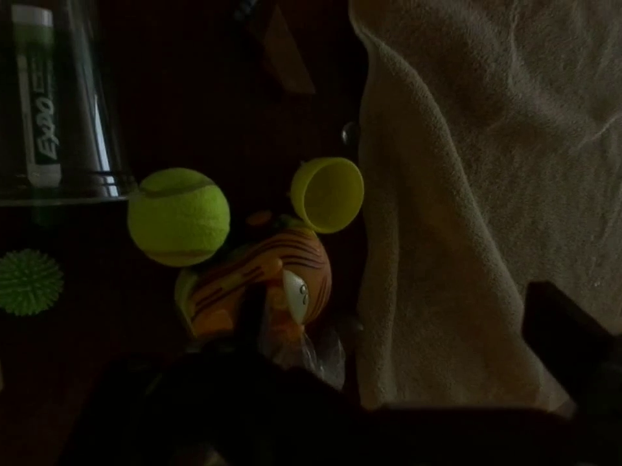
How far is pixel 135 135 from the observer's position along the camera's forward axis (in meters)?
0.305

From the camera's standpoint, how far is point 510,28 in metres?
0.431

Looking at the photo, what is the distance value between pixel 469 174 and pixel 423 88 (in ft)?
0.402

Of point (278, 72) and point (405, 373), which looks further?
point (405, 373)

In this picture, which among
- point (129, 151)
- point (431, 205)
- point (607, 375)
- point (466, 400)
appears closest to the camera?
point (607, 375)

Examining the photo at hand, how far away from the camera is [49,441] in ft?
1.131

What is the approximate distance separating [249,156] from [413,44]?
0.525 ft

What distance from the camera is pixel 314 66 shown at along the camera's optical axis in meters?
0.353

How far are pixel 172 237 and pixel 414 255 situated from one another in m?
0.254

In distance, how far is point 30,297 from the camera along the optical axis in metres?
0.299

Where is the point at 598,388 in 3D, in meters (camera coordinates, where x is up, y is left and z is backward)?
(-0.030, -0.056, -0.092)

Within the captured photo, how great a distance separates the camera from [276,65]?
1.053 ft

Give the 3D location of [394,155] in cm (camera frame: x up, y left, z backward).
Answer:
(6.6, -7.2, -40.6)

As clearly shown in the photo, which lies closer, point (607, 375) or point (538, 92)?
point (607, 375)

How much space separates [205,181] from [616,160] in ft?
1.790

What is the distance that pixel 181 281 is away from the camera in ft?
1.099

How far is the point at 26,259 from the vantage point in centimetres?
29.3

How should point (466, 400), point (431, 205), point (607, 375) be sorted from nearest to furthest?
point (607, 375) → point (431, 205) → point (466, 400)

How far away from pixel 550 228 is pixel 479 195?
151 millimetres

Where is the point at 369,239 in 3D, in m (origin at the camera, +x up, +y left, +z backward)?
(-0.006, -0.054, -0.437)

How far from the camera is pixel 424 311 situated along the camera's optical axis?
19.71 inches

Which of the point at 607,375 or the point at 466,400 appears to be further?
the point at 466,400

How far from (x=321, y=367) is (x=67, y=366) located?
202 mm
